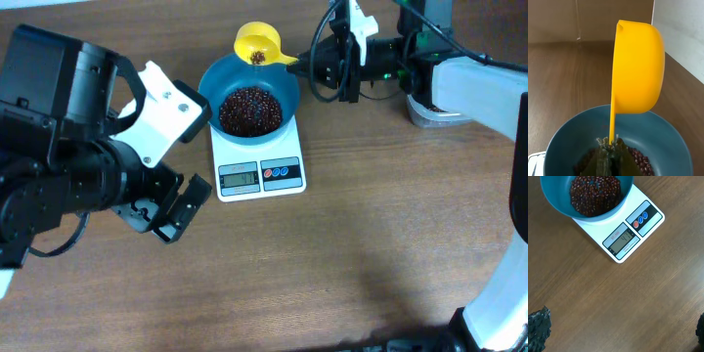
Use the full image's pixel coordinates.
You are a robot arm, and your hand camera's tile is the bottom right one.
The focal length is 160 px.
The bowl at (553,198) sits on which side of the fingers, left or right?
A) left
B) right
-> A) left
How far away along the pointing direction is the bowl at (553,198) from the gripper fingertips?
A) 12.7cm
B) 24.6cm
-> B) 24.6cm
